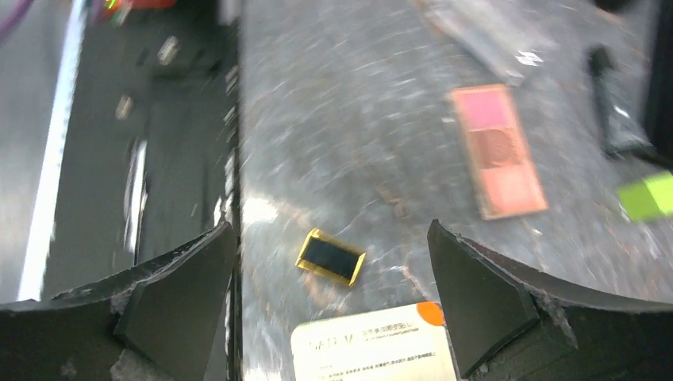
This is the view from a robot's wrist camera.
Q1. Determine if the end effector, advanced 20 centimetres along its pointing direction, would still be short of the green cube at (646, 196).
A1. Nope.

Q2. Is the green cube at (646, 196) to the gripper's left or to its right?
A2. Right.

